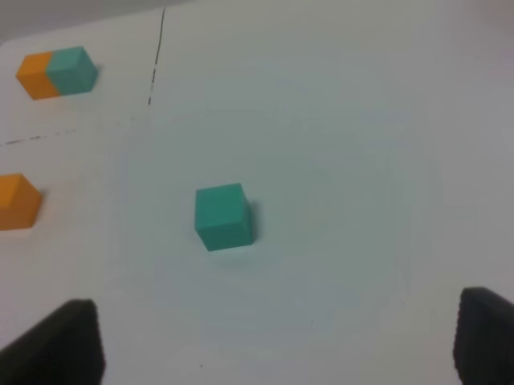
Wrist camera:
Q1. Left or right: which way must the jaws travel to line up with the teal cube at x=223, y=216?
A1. left

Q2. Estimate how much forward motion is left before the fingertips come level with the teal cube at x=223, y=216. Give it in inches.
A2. about 10.4 inches

